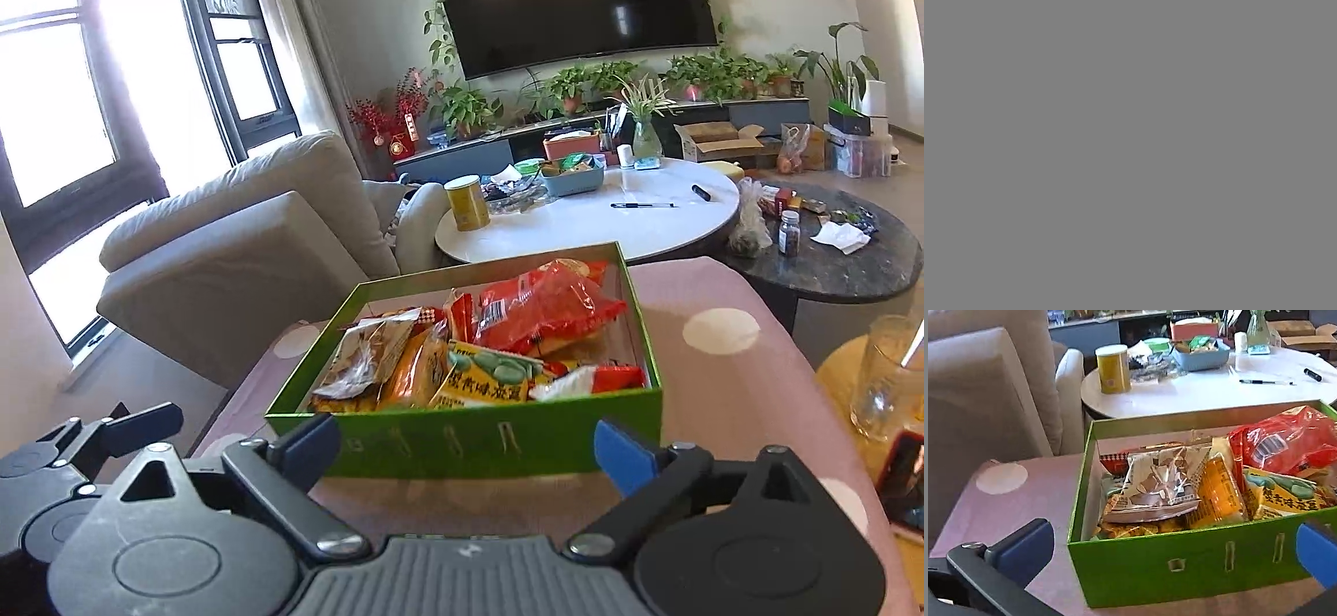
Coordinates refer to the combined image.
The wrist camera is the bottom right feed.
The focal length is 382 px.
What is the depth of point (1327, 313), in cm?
249.4
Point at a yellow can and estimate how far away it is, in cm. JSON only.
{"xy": [1114, 369], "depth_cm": 96.9}
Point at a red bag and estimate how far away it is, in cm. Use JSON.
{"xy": [1290, 437], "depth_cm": 32.0}
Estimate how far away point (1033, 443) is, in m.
0.589
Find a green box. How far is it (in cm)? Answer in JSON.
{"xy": [1224, 562], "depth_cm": 25.6}
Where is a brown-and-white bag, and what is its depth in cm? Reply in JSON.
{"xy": [1158, 486], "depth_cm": 28.8}
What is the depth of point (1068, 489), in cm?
41.8
